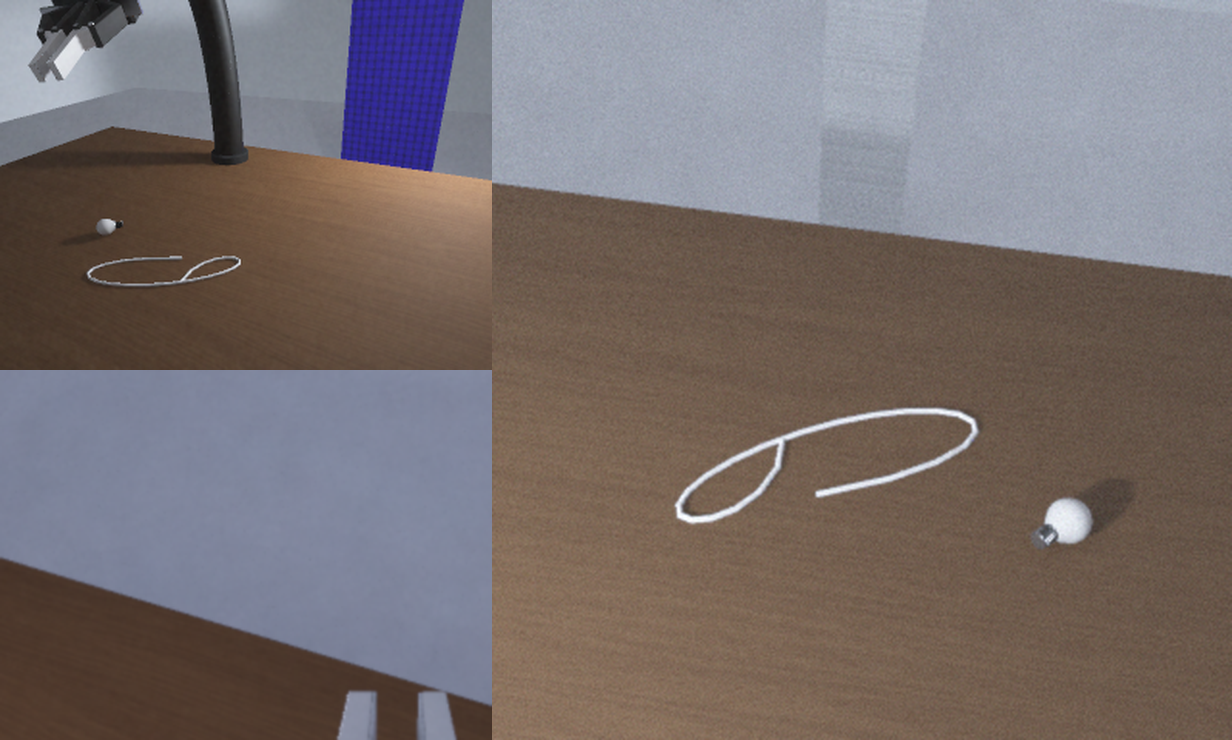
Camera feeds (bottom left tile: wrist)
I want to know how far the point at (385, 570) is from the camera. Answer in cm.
175.8 centimetres
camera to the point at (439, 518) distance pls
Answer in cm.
188.2 centimetres
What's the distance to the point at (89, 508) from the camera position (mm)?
2413 millimetres
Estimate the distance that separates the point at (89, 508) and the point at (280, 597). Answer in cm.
94.6 centimetres
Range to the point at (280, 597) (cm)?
178.9 centimetres
